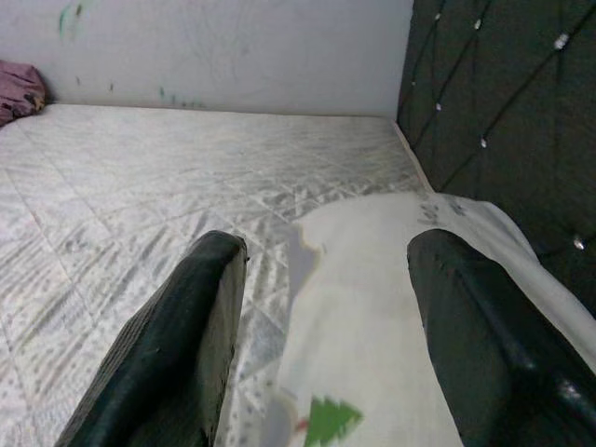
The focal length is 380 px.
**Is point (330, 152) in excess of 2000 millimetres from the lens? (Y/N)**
N

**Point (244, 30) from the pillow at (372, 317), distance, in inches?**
45.0 inches

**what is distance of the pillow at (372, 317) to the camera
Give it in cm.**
34.3 centimetres

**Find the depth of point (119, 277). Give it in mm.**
606 millimetres

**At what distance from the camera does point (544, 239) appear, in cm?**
46.9 centimetres

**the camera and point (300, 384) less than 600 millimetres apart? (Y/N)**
Y

